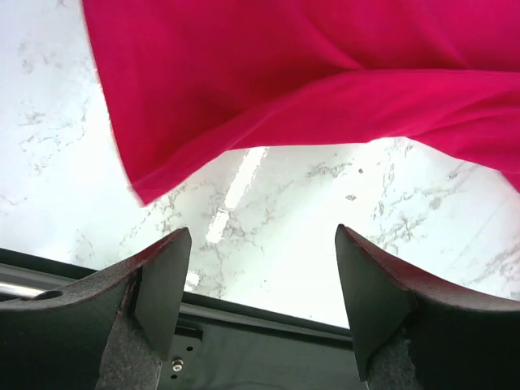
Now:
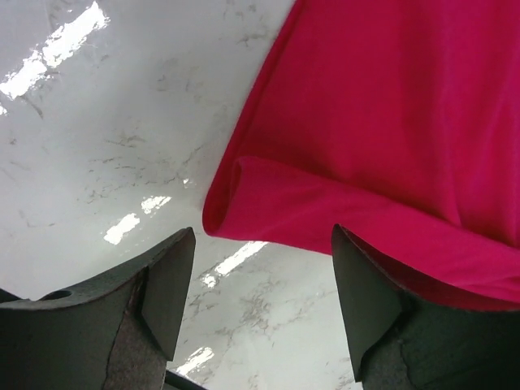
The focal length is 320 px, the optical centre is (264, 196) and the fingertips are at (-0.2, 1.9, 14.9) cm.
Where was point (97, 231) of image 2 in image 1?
[57, 194]
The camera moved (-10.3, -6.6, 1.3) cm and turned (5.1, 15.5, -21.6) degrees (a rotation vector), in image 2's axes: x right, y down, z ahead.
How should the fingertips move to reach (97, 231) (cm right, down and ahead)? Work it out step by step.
In image 1: (57, 194)
Lens distortion: small
Without the rotation = (57, 194) rotated by (-5.1, -15.5, 21.6) degrees = (-76, 111)
Shift in x = -76 - 97 = -173 px
Pixels from centre = -76 - 264 = -340 px
Depth = (focal length * move right - pixels from centre * move ahead) / shift = (320 * (-10.3) - (-340) * 1.3) / (-173) = (-3296 - (-442)) / (-173) = -2854 / (-173) = 16.5 cm
Right of the camera = (x - centre x) * depth / focal length = (97 - 264) * 16.5 / 320 = -8.6 cm
Down from the camera = (y - centre y) * depth / focal length = (231 - 196) * 16.5 / 320 = 1.8 cm
From the fingertips = (right, down, depth) - fingertips = (-8.6, 1.8, 16.5) - (-0.2, 1.9, 14.9) = (-8.4, -0.1, 1.6) cm
Would the fingertips close on that exact spot? no
